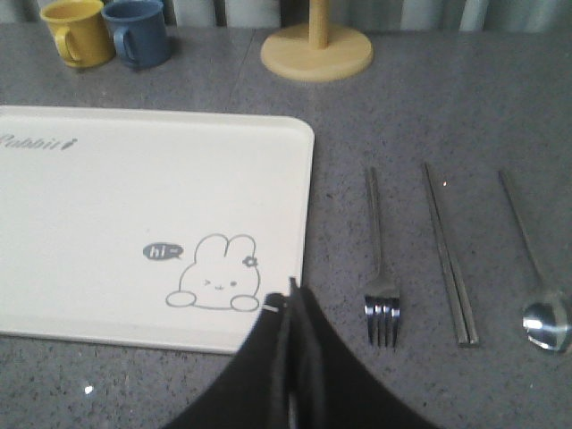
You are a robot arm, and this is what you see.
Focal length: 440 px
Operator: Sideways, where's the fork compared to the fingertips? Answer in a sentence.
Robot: Seen from the wrist camera, the fork is offset from the fingertips by 2.6 in right.
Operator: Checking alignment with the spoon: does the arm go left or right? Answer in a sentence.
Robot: To line up with the spoon, the gripper must shift right.
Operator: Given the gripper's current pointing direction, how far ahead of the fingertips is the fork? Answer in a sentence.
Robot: The approach depth from the fingertips to the fork is about 7.1 in.
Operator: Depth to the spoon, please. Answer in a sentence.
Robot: The spoon is at a depth of 12.0 in.
